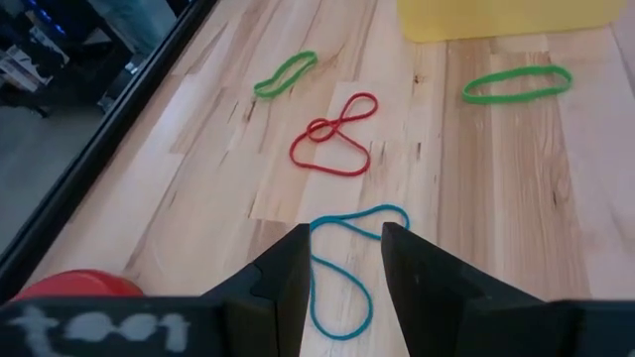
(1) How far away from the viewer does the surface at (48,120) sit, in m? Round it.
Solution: 2.09
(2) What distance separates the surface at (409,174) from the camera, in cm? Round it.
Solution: 23
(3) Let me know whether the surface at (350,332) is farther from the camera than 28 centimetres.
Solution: no
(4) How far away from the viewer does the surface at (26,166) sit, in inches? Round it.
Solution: 74
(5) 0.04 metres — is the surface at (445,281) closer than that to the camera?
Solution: no
